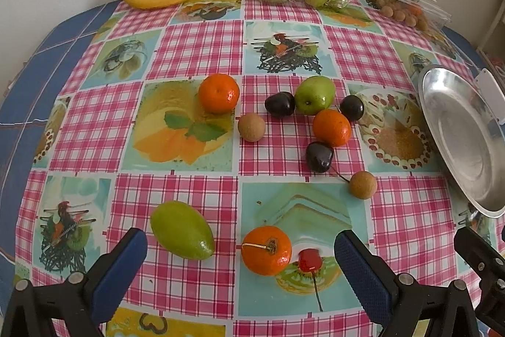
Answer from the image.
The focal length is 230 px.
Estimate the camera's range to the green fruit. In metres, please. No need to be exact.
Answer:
0.20
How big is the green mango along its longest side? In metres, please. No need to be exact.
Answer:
0.06
